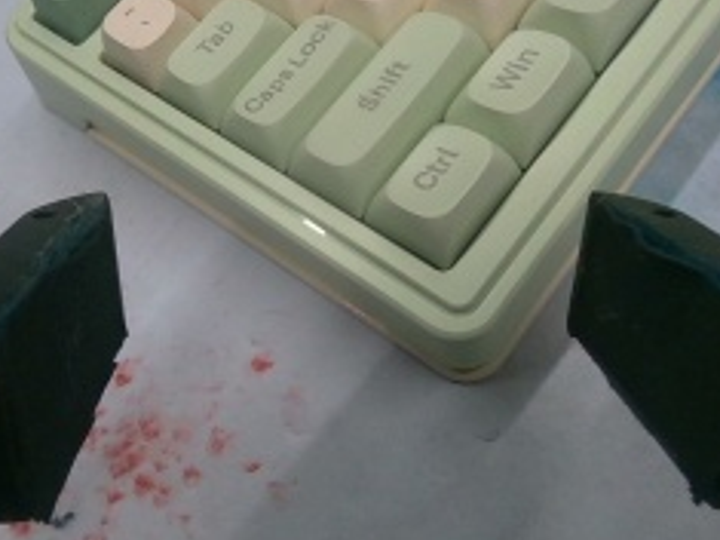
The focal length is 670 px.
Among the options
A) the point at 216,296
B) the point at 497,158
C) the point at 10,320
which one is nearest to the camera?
the point at 10,320

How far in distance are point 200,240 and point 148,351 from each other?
0.028 meters

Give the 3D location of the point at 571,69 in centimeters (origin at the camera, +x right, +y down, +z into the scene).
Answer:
(3.6, -3.5, 11.8)

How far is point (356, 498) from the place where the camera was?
4.77 inches

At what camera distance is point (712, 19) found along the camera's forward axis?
12.5 cm

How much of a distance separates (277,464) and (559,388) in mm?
54

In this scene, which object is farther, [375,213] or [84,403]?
[375,213]

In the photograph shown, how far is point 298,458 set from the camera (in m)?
0.127

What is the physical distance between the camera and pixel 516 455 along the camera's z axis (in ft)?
0.389

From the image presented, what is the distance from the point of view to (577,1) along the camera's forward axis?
12.1cm

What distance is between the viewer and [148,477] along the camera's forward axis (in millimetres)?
132

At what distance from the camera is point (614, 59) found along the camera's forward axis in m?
0.123

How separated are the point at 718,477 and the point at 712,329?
0.057 ft

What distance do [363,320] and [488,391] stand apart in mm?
28

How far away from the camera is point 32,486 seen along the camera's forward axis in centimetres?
7.5

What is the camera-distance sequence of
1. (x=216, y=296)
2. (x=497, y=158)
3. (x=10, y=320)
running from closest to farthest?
(x=10, y=320) < (x=497, y=158) < (x=216, y=296)

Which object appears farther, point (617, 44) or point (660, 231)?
point (617, 44)

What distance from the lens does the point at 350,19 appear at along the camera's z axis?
133mm

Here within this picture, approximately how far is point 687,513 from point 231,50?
0.117 metres

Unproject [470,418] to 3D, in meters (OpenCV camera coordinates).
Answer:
(0.020, 0.027, 0.123)

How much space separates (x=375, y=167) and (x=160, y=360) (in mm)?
65

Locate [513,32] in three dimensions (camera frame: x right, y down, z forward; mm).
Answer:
(29, -45, 129)
